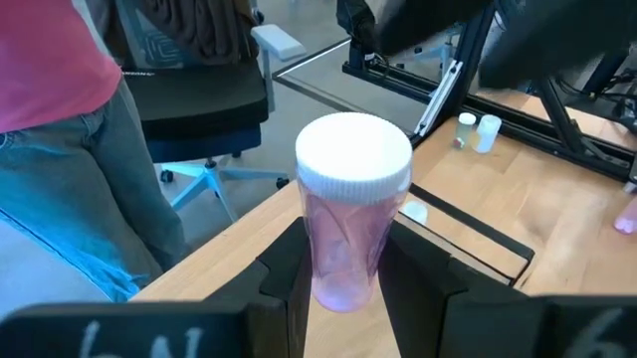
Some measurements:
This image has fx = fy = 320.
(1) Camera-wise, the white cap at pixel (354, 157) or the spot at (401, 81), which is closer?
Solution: white cap at pixel (354, 157)
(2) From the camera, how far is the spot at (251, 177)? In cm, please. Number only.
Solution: 159.0
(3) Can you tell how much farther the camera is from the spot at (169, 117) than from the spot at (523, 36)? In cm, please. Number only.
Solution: 94.2
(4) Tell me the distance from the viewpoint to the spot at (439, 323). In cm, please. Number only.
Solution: 6.5
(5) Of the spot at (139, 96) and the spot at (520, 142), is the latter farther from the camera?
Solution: No.
